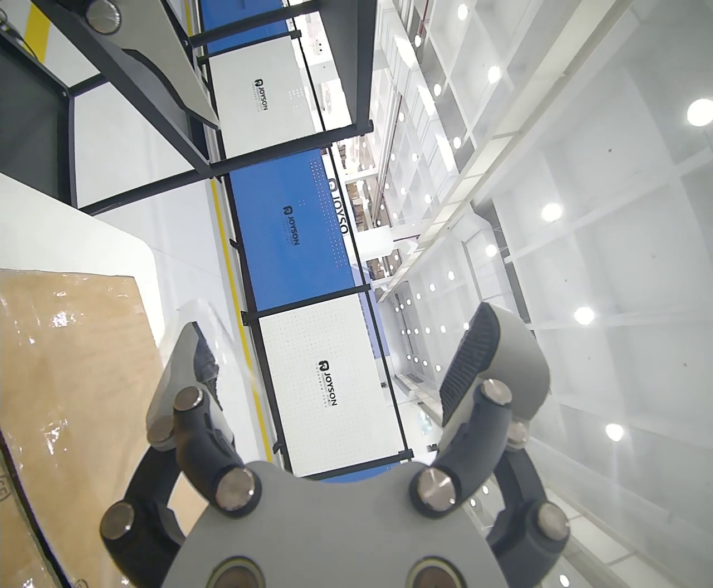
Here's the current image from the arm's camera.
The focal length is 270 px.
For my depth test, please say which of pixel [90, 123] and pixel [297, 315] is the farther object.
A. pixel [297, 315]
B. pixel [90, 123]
A
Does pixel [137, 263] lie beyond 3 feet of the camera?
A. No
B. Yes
A
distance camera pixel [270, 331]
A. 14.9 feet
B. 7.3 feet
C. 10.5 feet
B
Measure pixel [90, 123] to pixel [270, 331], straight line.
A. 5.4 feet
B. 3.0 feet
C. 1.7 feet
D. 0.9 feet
A
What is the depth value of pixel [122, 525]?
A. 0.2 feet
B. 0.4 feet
A
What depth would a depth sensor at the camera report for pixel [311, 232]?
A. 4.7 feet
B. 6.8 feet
B
